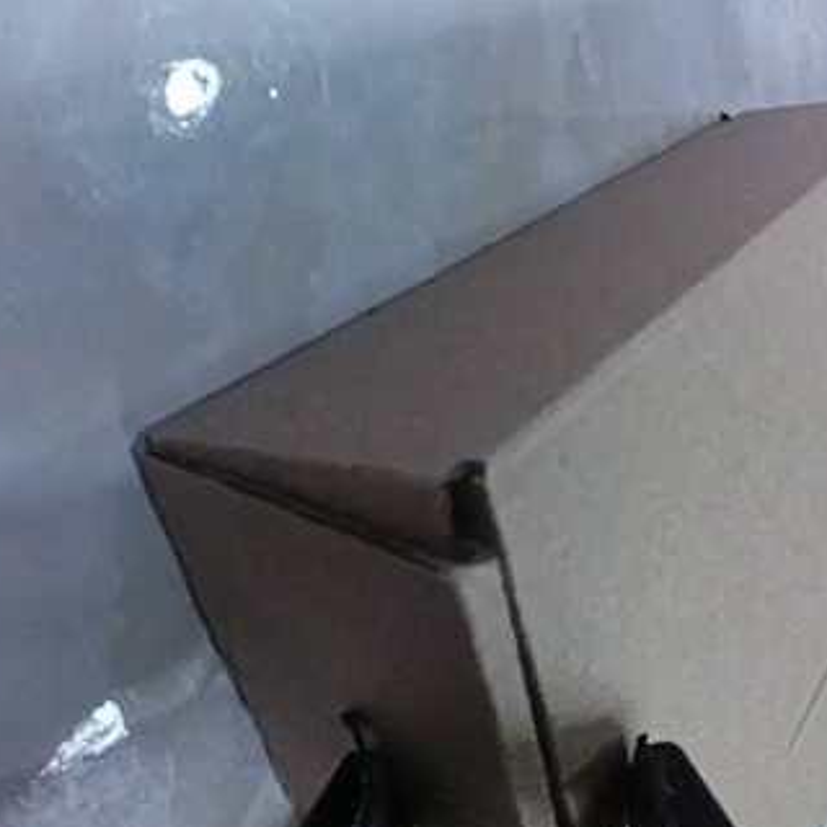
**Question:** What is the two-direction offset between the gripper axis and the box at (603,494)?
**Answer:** Right: 0.9 centimetres, up: 3.5 centimetres

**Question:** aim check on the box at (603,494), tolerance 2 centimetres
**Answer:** No

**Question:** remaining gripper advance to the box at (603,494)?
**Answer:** 0.9 centimetres

